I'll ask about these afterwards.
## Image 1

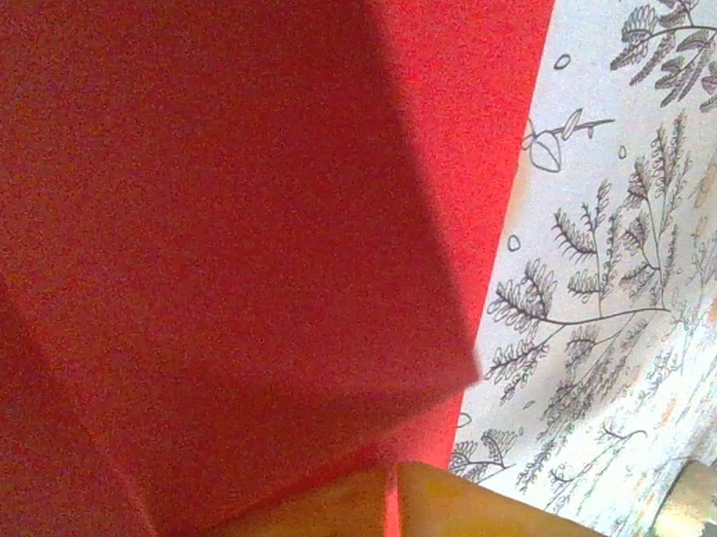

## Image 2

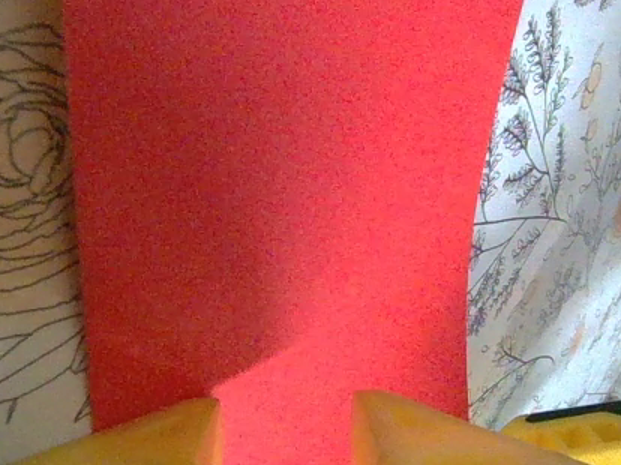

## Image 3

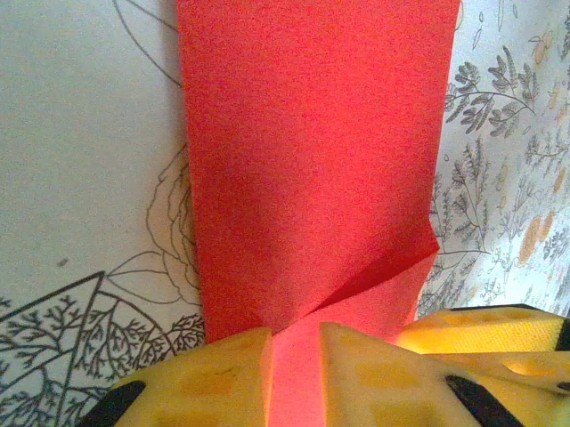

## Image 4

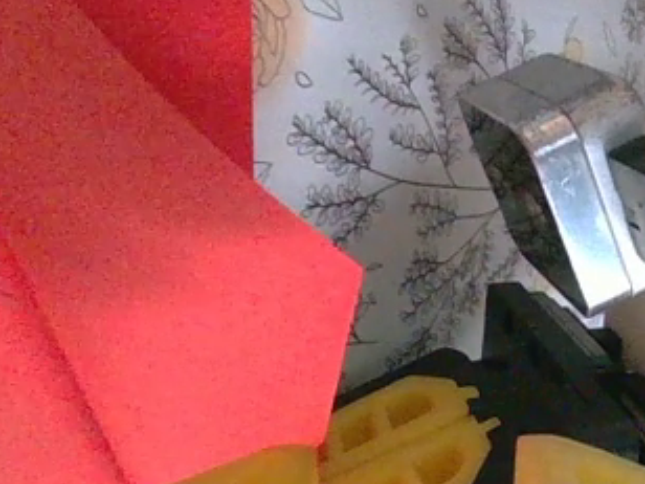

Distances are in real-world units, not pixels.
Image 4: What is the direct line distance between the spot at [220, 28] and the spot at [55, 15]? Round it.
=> approximately 3 cm
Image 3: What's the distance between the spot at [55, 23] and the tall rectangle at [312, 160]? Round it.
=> approximately 6 cm
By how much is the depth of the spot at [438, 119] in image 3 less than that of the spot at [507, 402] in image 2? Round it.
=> 10 cm
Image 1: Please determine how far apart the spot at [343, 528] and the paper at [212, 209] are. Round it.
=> approximately 4 cm
